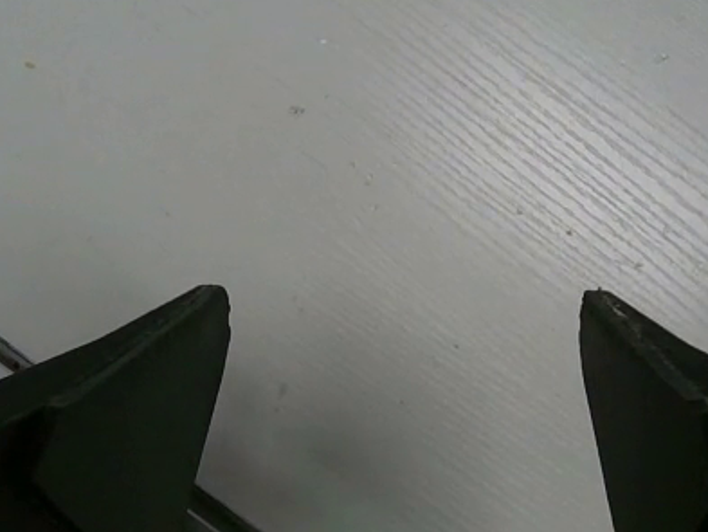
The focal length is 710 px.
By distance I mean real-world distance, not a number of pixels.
A straight line from the spot at pixel 507,199 to the spot at pixel 92,89 would be 16.4 cm long.
The segment joining the spot at pixel 229,94 and the spot at pixel 17,45 has a length of 8.4 cm.
The real-world distance between the spot at pixel 154,442 and the spot at pixel 272,219 is approximately 16.3 cm.
From the viewpoint of this photo, the spot at pixel 507,199 is 26.5 cm away.
